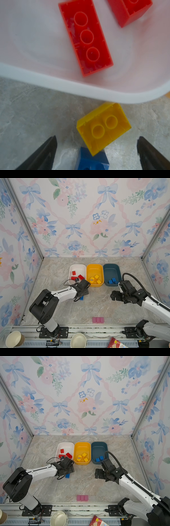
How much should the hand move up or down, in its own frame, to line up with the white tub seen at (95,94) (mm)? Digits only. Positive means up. 62
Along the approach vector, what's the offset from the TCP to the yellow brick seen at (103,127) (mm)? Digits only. 8
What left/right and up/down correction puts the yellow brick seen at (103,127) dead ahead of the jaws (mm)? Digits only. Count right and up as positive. [8, 10]
